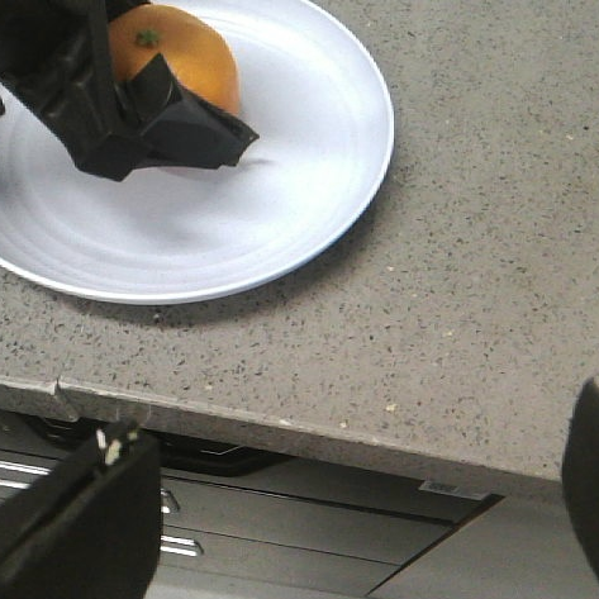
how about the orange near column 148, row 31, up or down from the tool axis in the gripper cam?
up
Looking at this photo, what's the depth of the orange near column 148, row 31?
~284 mm
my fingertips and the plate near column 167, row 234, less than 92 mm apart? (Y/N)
N
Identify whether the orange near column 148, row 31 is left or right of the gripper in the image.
left
